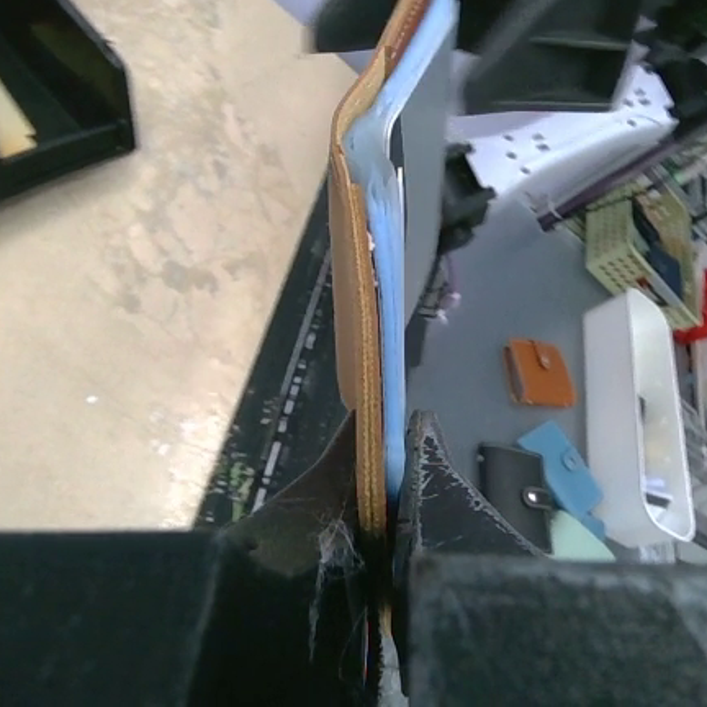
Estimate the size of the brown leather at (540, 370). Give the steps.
Physical size ≈ 7.9 cm
Opposite edges: (540, 342), (540, 405)
Apparent size = 405 − 342 = 63 px
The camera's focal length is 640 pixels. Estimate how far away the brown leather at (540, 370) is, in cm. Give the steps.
Depth = focal length × physical size / apparent size = 640 × 7.9 / 63 = 80.3 cm
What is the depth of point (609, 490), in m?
0.730
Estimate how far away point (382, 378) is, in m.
0.094
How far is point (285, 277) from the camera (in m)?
0.586
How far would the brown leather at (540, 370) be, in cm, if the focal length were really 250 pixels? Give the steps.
Depth = focal length × physical size / apparent size = 250 × 7.9 / 63 = 31.3 cm
